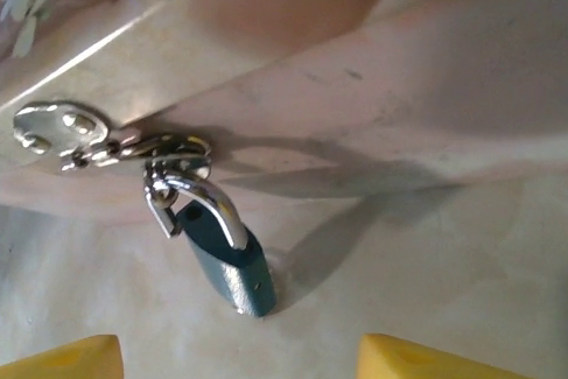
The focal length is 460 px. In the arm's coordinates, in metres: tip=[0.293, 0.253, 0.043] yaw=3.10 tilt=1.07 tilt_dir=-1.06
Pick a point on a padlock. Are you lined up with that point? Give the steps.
Padlock: pixel (228, 264)
Going straight down, the gripper lands at: (328, 360)
Gap right in the picture ~ -0.001 m
Gap up in the picture ~ 0.019 m
Picture right, in the arm's axes = (cos(yaw), sin(yaw)) = (cos(3.10), sin(3.10)) = (-0.999, 0.042)
Picture up, in the arm's axes = (-sin(yaw), cos(yaw)) = (-0.042, -0.999)
Move = gap right * picture right + gap up * picture up = -0.001 * (-0.999, 0.042) + 0.019 * (-0.042, -0.999) = (0.000, -0.019) m
New position = tip + move = (0.293, 0.253) + (0.000, -0.019) = (0.293, 0.234) m
Length of the move = sqrt(0.000**2 + (-0.019)**2) = 0.019 m
Lined up (within 0.02 m)? 0.019 < 0.02, so yes
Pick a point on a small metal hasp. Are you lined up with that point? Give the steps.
Small metal hasp: pixel (60, 125)
Going straight down, the gripper lands at: (328, 360)
Gap right in the picture ~ 0.004 m
Gap up in the picture ~ 0.034 m
Picture right, in the arm's axes = (cos(yaw), sin(yaw)) = (cos(3.10), sin(3.10)) = (-0.999, 0.042)
Picture up, in the arm's axes = (-sin(yaw), cos(yaw)) = (-0.042, -0.999)
Move = gap right * picture right + gap up * picture up = 0.004 * (-0.999, 0.042) + 0.034 * (-0.042, -0.999) = (-0.005, -0.034) m
New position = tip + move = (0.293, 0.253) + (-0.005, -0.034) = (0.288, 0.219) m
Length of the move = sqrt((-0.005)**2 + (-0.034)**2) = 0.034 m
Lined up (within 0.02 m)? 0.034 >= 0.02, so no
